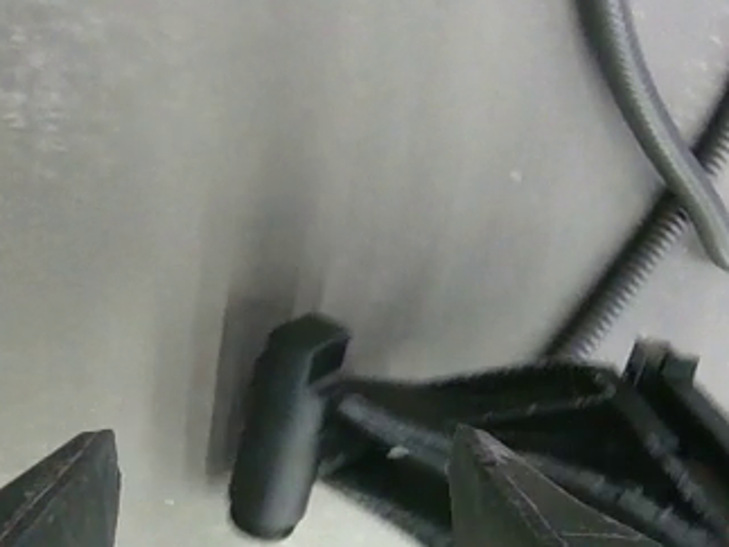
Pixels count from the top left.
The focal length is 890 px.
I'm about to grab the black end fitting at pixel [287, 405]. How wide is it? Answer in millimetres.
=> 21
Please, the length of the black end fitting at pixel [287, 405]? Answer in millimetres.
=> 64
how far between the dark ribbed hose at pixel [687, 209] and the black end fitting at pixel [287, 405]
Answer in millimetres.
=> 223
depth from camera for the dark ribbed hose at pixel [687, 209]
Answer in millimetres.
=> 362
